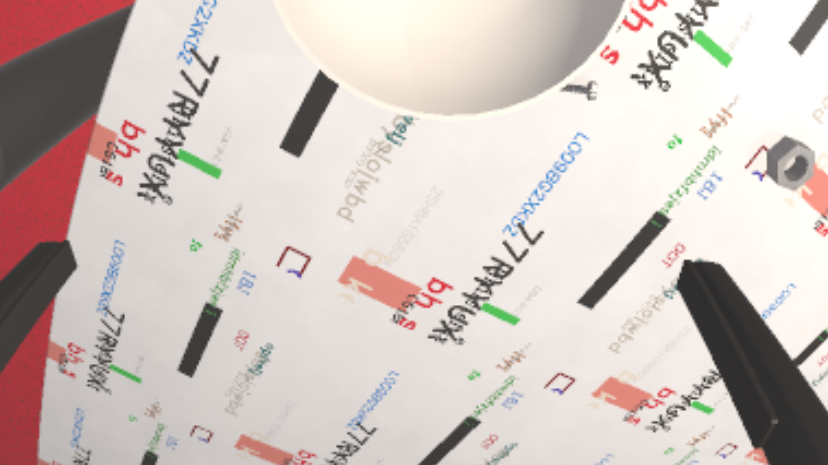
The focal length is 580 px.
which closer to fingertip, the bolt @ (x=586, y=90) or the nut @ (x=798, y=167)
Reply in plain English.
Considering the bolt @ (x=586, y=90) and the nut @ (x=798, y=167), the one nearest the gripper tips turns out to be the bolt.
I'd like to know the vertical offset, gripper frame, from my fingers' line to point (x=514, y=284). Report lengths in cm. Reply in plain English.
In the gripper's frame, point (x=514, y=284) sits relative to its pointing line, up or down, at 20.3 cm down.
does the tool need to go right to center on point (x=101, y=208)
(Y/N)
N.
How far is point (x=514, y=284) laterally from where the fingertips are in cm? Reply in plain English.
I need to move sideways to line up with point (x=514, y=284), and the move is 7.1 cm right.
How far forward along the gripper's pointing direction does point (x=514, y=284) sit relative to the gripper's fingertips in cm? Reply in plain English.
For the fingertips to be even with point (x=514, y=284), the arm must advance 25.8 cm.
